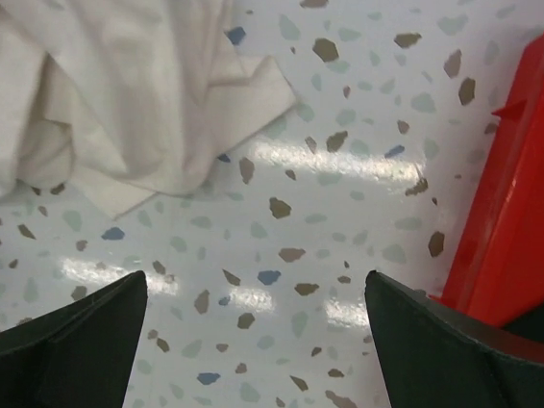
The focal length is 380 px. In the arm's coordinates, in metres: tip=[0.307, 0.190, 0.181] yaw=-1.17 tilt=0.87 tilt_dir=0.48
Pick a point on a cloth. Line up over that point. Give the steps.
Cloth: pixel (117, 98)
Where the gripper would land: (276, 256)
Error right in the image ≈ -0.096 m
Error up in the image ≈ 0.105 m
Image right, in the arm's axes = (cos(yaw), sin(yaw)) = (cos(-1.17), sin(-1.17)) = (0.390, -0.921)
Image up, in the arm's axes = (-sin(yaw), cos(yaw)) = (0.921, 0.390)
Move = error right * image right + error up * image up = -0.096 * (0.390, -0.921) + 0.105 * (0.921, 0.390) = (0.059, 0.129) m
Target = tip + move = (0.307, 0.190) + (0.059, 0.129) = (0.366, 0.319) m
Length of the move = sqrt(0.059^2 + 0.129^2) = 0.142 m
Lined up before the move (within 0.02 m)? 0.142 >= 0.02, so no
